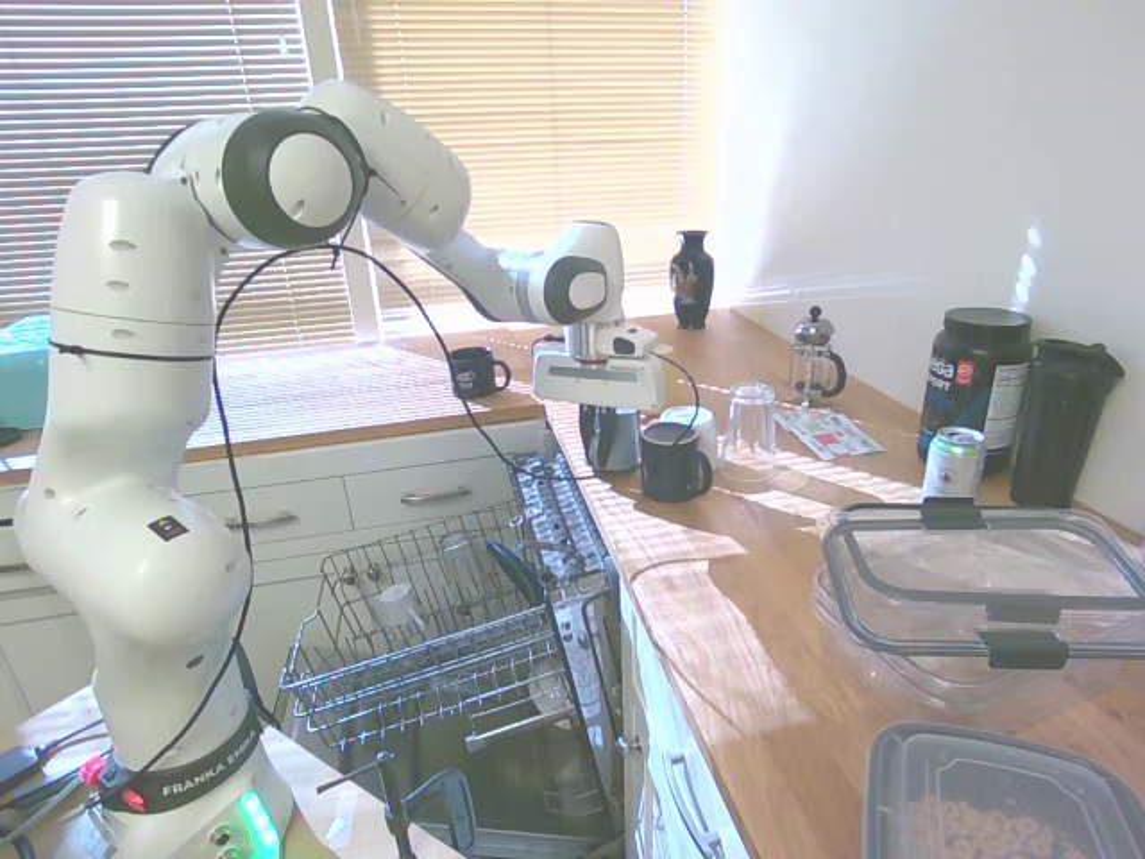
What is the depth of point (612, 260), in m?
0.932
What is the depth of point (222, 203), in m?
0.546
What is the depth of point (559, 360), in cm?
101.8
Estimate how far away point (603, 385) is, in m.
0.995
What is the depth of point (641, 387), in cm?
96.7
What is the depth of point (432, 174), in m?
0.679
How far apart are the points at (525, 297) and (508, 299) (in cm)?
3.0
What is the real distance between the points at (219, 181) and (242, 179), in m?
0.032
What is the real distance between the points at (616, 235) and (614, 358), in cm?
16.4
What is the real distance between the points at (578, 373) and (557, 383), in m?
0.040
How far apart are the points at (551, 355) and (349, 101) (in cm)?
47.3
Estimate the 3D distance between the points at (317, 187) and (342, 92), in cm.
13.8
